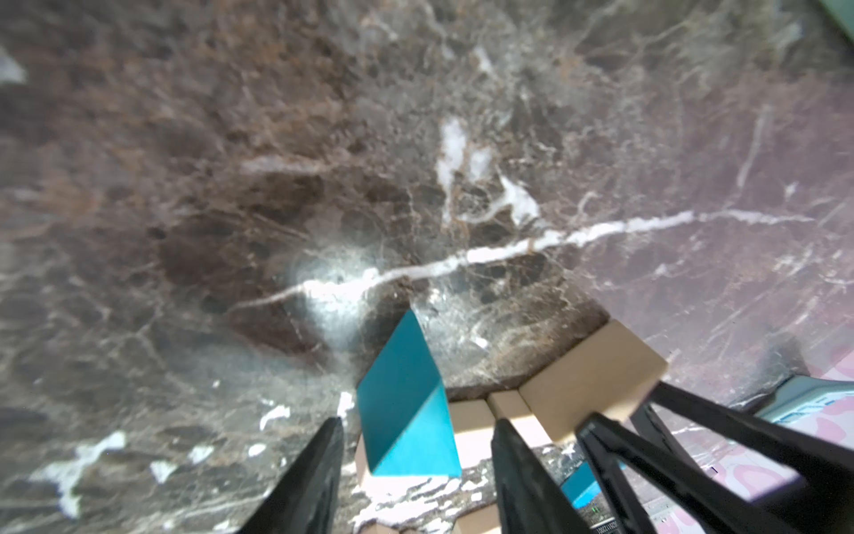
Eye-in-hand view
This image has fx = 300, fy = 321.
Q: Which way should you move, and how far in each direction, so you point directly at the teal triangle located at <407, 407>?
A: left: 0.1 in; up: 0.6 in
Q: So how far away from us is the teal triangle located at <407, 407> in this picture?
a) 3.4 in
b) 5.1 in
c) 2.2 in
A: a
